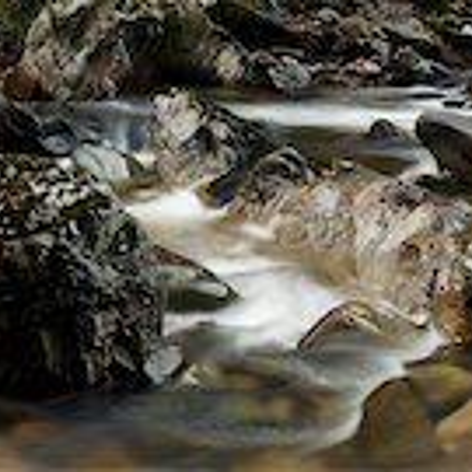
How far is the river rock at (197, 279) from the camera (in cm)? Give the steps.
Edges: (154, 256), (239, 296)
Physical size: about 38.6 cm
Size in pixels = sqrt((239 - 154)^2 + (296 - 256)^2) = 94 px
Focal length: about 1450 px
Distance = focal length * physical size / size in pixels = 1450 * 38.6 / 94 = 595.4 cm
